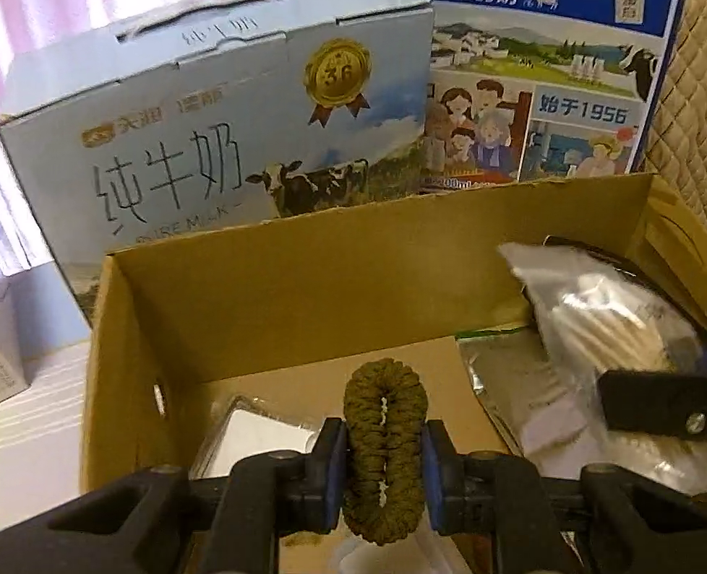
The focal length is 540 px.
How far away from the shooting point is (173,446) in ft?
0.976

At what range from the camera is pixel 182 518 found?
0.088 m

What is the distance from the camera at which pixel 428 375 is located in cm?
35.3

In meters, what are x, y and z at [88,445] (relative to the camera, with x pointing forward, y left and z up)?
(0.184, 0.103, -0.060)

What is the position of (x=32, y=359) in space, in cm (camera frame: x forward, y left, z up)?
(36.9, 25.4, -5.5)

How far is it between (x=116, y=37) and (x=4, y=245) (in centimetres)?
115.7

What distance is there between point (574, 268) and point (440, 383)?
0.693 feet

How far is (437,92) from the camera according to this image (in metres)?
0.410

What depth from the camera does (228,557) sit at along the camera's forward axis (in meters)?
0.066

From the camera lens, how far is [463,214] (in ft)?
0.956

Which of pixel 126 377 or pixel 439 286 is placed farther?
pixel 439 286

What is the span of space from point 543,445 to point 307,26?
0.880 ft

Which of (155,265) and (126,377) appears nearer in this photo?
(126,377)

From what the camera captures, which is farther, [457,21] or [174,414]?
[457,21]

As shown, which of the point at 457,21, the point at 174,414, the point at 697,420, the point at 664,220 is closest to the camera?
the point at 697,420

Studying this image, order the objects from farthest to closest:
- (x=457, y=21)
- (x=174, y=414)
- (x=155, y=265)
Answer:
(x=457, y=21), (x=174, y=414), (x=155, y=265)

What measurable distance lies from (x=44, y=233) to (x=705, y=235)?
1.254ft

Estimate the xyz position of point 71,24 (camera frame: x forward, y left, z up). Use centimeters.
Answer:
(96.8, 62.8, 57.8)

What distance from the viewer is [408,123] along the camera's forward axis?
36.7cm

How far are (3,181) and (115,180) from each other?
3.582 feet

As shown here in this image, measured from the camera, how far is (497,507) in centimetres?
8.1

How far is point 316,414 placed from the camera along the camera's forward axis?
1.098 feet

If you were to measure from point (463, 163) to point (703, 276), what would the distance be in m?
0.238
